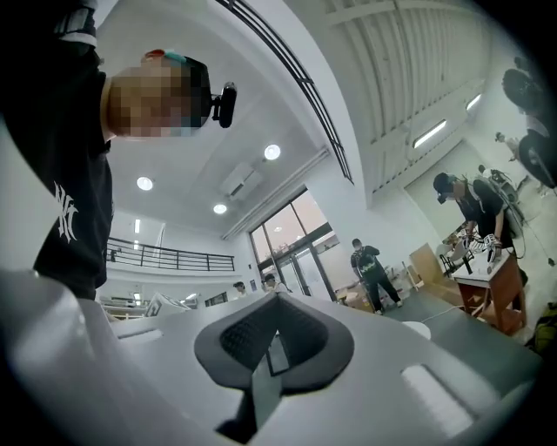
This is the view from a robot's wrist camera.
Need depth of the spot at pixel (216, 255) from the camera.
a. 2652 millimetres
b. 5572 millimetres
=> b. 5572 millimetres
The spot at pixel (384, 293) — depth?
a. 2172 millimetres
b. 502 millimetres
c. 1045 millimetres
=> a. 2172 millimetres
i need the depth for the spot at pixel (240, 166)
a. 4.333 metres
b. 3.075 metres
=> a. 4.333 metres
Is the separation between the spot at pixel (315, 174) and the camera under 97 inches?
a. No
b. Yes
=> a. No
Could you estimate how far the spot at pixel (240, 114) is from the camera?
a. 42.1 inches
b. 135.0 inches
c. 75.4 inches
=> b. 135.0 inches
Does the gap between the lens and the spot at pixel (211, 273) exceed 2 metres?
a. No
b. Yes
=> b. Yes
